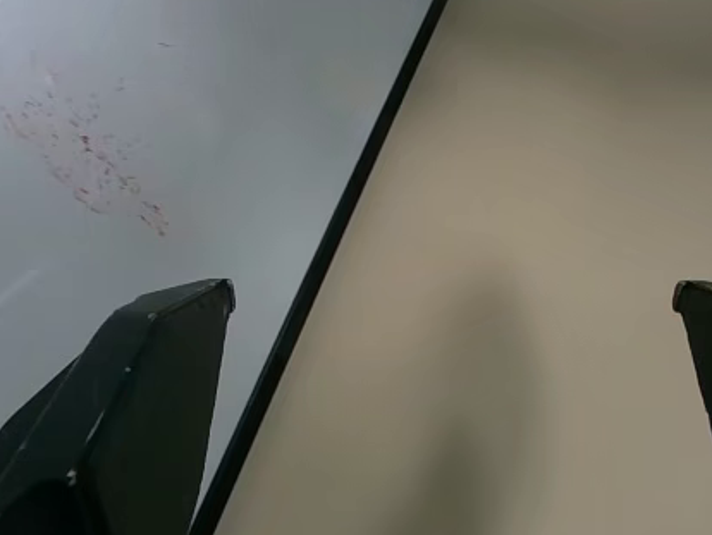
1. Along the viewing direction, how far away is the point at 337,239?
182 mm
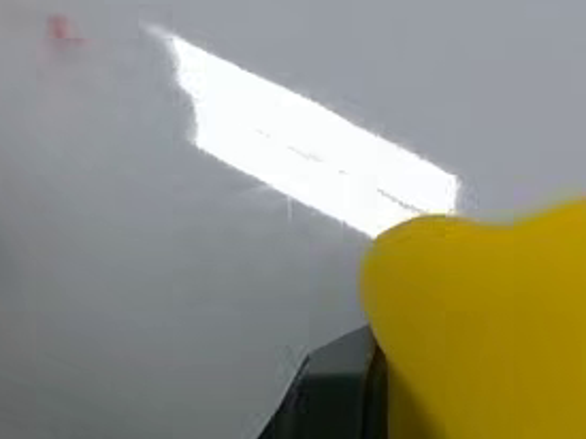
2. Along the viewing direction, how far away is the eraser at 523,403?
86 mm
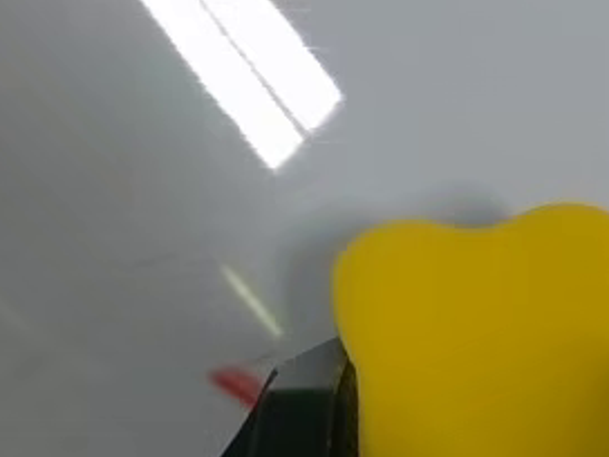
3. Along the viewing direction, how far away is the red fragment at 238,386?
116 mm
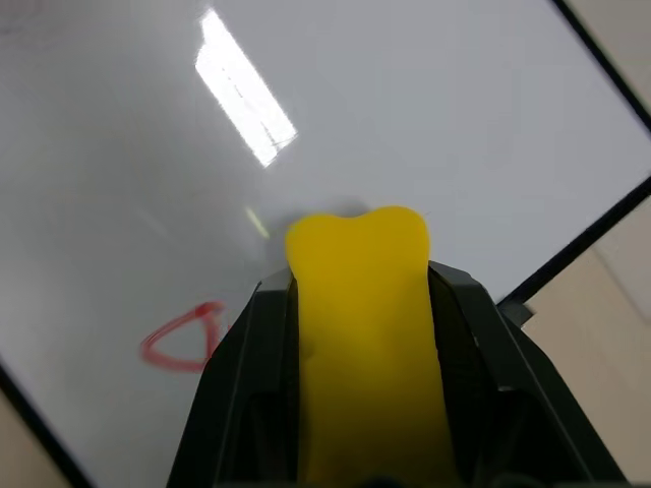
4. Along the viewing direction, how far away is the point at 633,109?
121 mm
